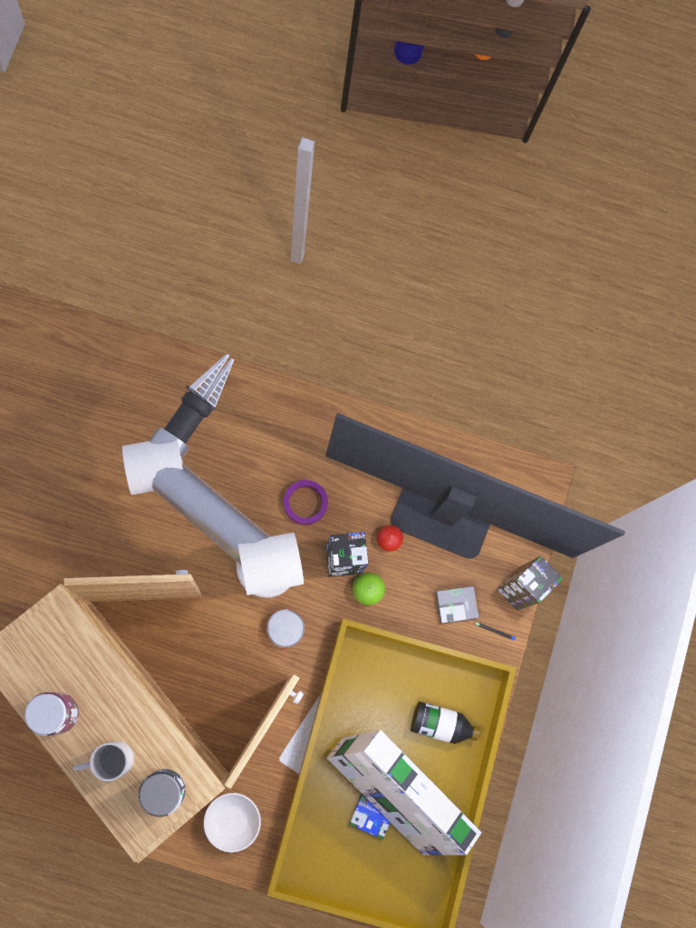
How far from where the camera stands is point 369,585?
8.354ft

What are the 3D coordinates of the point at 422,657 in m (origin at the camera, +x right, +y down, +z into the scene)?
(0.170, 0.439, 2.588)

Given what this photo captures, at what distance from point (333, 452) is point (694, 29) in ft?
7.467

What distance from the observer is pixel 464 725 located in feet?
8.209

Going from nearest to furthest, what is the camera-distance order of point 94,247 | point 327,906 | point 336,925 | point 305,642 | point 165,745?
point 165,745 → point 327,906 → point 305,642 → point 336,925 → point 94,247

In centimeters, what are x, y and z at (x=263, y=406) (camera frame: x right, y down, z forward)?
(-19.9, -13.5, 268.2)

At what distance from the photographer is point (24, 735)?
8.177ft

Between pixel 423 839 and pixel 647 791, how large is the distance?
1.589 ft

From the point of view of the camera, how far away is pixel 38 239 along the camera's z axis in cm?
350.8

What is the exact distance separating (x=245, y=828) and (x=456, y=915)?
48.6cm

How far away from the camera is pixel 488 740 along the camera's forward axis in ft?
8.326

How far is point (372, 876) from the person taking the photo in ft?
8.148

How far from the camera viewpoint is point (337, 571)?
2.506 meters

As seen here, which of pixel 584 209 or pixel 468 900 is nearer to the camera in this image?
pixel 468 900

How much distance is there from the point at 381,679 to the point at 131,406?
2.803 feet

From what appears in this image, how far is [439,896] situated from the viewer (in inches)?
97.85

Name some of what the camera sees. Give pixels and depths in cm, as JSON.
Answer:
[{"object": "monitor", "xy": [458, 491], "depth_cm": 238.8}, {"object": "jar", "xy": [161, 792], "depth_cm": 202.3}]

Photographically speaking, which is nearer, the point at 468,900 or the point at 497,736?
the point at 497,736
